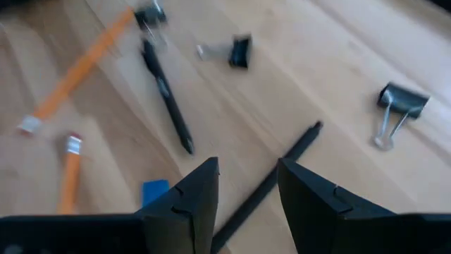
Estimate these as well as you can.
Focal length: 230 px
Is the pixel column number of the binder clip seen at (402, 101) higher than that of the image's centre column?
yes
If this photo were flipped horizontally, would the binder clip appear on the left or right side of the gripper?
left
